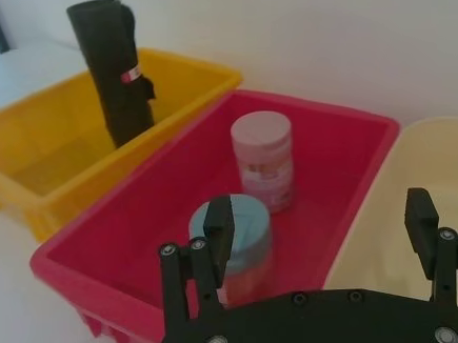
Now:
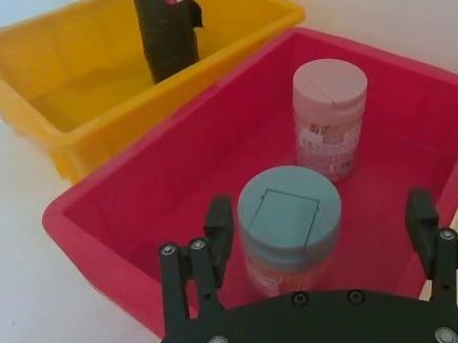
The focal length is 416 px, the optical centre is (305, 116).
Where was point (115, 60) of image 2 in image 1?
[79, 136]
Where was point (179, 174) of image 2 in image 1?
[143, 220]
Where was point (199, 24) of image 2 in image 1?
[152, 97]
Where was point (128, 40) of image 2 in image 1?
[90, 117]
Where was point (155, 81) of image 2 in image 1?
[117, 146]
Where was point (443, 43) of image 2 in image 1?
[358, 89]
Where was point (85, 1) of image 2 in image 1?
[50, 88]
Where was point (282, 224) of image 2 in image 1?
hidden
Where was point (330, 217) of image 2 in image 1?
[261, 225]
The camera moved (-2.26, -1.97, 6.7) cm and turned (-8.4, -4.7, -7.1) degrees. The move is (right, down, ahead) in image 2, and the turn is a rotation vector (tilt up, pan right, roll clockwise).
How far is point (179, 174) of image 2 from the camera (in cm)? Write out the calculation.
Match in image 1: (143, 220)
Lens distortion: small
With the camera's turn undone = (143, 220) rotated by (8.4, 4.7, 7.1) degrees = (177, 138)
Parallax in y = 138 - 174 = -36 px
Pixels from centre = 138 - 116 = 22 px
Depth = (focal length * move down - pixels from centre * move ahead) / parallax = (416 * (-1.97) - 22 * 6.7) / (-36) = (-819.52 - 147.4) / (-36) = -966.92 / (-36) = 26.9 cm
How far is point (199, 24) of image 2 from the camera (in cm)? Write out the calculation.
Match in image 1: (152, 97)
Lens distortion: small
With the camera's turn undone = (152, 97) rotated by (8.4, 4.7, 7.1) degrees = (194, 20)
Parallax in x = 194 - 199 = -5 px, too small to triangulate
Depth by eye ≈ 36.4 cm
